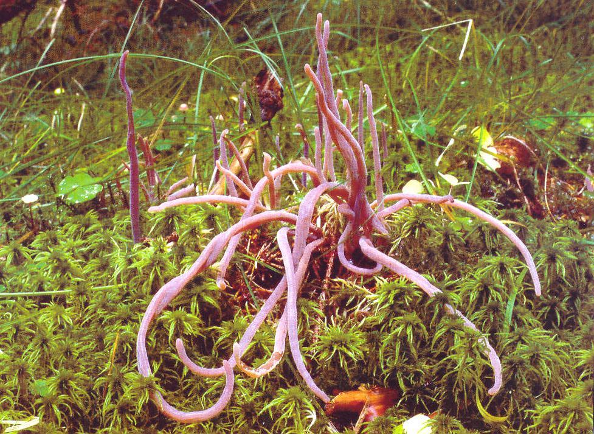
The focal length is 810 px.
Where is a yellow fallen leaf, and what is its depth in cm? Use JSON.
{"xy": [486, 148], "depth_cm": 34.6}
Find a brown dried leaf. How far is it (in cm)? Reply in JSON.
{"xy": [268, 94], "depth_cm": 31.5}
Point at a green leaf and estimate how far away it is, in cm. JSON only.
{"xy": [79, 188], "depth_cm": 32.4}
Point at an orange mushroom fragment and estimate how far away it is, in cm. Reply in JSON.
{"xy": [363, 400], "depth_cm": 24.2}
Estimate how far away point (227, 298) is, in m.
0.267
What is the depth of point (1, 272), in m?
0.293
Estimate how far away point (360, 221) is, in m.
0.261
